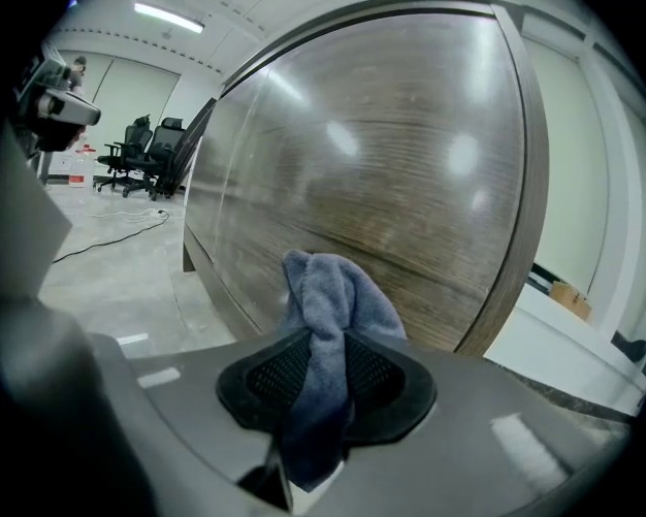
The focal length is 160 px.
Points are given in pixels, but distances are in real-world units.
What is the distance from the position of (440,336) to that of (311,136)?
0.189m

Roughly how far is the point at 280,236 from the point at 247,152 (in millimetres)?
163

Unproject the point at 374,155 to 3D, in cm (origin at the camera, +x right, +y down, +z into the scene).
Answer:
(3.5, -7.2, 9.2)

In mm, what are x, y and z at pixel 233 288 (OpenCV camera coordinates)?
(-135, 45, 216)

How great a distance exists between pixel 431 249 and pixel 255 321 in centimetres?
20.2

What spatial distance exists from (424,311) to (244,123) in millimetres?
365

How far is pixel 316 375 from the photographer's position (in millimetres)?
93

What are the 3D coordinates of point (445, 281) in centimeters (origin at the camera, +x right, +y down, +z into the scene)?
(6.9, 1.3, 7.2)

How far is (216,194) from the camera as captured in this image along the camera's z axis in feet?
0.872

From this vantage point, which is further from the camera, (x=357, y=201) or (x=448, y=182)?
(x=357, y=201)

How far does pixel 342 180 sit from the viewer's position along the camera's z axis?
10.7 centimetres

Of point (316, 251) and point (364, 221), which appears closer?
point (364, 221)

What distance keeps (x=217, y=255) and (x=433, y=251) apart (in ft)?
1.037

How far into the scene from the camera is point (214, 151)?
293 millimetres

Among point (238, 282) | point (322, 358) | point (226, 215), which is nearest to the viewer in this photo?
point (322, 358)

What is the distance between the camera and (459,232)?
6.7 cm

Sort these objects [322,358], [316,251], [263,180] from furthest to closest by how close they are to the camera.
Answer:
1. [263,180]
2. [316,251]
3. [322,358]

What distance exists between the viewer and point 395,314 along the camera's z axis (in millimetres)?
95

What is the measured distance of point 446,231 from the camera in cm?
7.1

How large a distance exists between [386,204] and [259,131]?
0.215m

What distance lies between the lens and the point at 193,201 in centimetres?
38.5

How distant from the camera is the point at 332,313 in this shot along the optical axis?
0.325ft
